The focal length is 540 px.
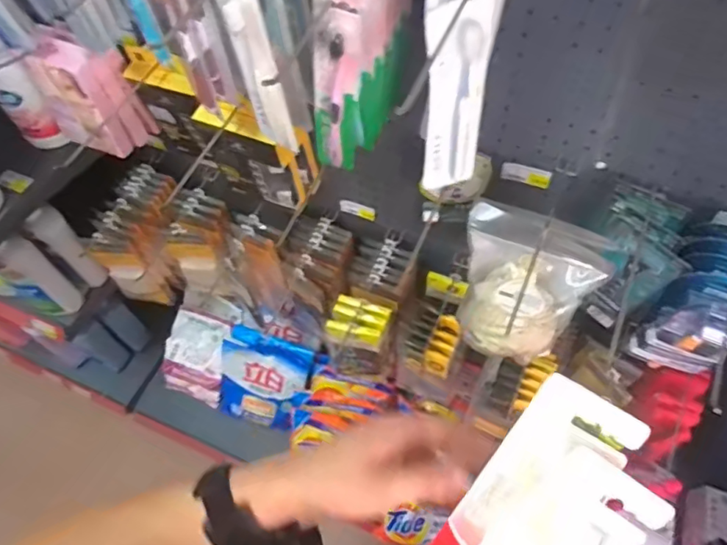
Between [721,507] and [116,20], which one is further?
[721,507]

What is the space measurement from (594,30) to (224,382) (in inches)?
41.53

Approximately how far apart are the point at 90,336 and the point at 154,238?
38.3 centimetres

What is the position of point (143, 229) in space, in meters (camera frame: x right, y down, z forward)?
(-0.410, -0.080, 1.022)

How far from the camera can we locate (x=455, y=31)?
0.454m

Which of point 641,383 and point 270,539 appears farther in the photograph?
point 641,383

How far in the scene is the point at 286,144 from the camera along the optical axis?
0.641 meters

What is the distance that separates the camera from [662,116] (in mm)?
556

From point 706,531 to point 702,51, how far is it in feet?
2.487

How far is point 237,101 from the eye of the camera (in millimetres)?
707

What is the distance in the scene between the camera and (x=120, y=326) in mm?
1322

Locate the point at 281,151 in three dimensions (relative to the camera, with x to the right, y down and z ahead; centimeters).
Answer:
(-11.0, -16.4, 73.8)

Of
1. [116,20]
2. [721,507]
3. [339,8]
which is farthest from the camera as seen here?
[721,507]

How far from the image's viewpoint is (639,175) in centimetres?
63.3

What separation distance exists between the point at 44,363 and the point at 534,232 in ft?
4.150

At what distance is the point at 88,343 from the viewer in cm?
127.4

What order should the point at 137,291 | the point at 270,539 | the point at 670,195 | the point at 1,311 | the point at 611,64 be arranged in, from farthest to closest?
the point at 1,311 → the point at 137,291 → the point at 670,195 → the point at 611,64 → the point at 270,539

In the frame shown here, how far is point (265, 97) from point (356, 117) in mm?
107

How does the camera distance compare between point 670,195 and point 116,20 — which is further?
point 116,20

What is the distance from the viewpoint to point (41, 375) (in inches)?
54.27

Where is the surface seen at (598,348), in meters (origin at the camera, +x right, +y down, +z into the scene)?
(0.364, 0.118, 0.839)

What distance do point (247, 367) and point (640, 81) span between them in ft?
3.226

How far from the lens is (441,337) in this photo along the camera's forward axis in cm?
89.7
